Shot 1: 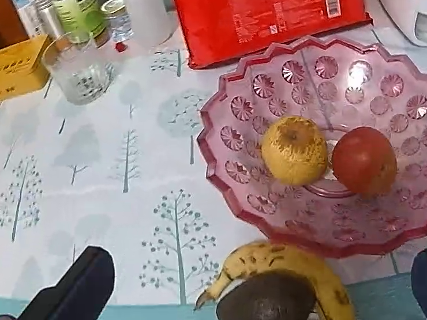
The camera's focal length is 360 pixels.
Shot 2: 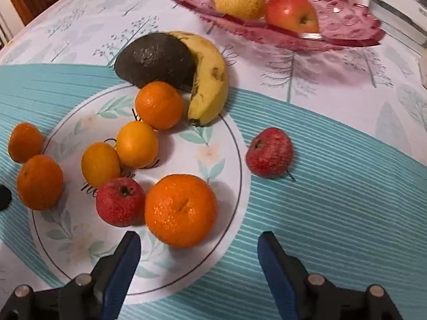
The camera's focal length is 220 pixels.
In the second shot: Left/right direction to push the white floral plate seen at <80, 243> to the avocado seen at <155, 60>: right.
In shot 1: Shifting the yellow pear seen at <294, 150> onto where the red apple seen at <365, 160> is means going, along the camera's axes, 7 centimetres right, 1 centimetre down and 1 centimetre back.
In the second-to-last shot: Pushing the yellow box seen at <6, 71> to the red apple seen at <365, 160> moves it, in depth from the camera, closer
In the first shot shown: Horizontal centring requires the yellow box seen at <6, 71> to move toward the right.
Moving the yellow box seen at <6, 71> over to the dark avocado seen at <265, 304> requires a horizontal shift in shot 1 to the right.
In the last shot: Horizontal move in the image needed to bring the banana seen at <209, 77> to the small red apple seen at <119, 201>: left.
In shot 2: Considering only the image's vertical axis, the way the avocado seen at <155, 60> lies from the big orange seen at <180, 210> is up.
